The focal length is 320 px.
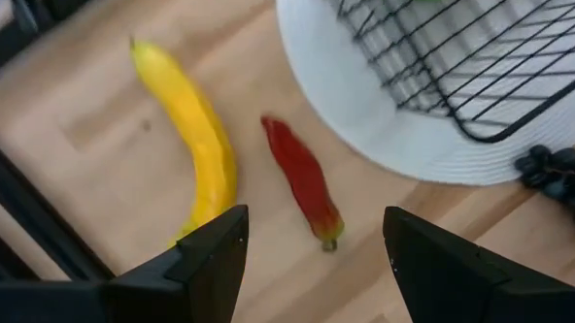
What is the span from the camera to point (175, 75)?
268 mm

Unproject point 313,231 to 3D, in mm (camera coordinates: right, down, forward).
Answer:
(24, 64, 287)

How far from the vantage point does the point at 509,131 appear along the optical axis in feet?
0.616

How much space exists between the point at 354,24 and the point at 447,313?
0.929 ft

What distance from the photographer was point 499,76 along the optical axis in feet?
1.025

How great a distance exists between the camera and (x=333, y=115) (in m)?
0.306

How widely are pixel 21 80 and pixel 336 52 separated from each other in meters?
0.289

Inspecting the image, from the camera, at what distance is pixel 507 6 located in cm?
30.7

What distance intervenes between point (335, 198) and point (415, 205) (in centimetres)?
8.4

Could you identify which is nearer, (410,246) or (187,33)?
(410,246)

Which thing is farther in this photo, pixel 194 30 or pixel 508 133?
pixel 194 30

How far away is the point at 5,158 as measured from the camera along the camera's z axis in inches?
11.34

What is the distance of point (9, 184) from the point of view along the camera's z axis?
0.916 ft

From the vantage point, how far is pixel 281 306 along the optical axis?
32.1 centimetres

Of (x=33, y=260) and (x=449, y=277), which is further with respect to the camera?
(x=33, y=260)

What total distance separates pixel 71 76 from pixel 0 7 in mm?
69

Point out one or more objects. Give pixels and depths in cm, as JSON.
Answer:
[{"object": "banana", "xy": [189, 135], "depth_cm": 26.8}]

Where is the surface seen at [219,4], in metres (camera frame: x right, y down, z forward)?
(-0.062, -0.145, 0.292)
